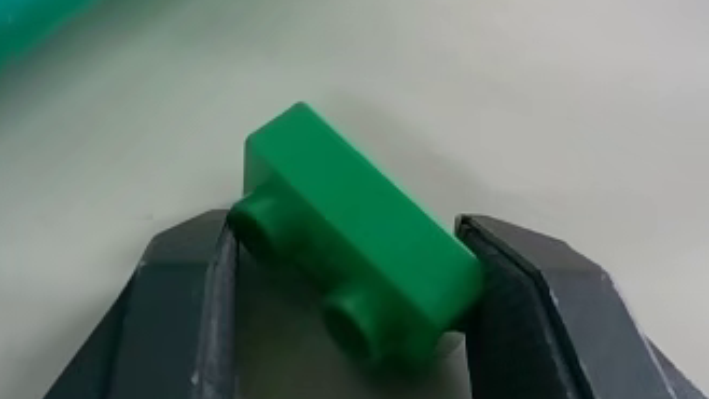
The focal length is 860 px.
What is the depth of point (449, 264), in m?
0.086
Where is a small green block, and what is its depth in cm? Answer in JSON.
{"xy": [360, 238], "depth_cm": 8.7}
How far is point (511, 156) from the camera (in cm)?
11.9
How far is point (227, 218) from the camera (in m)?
0.093
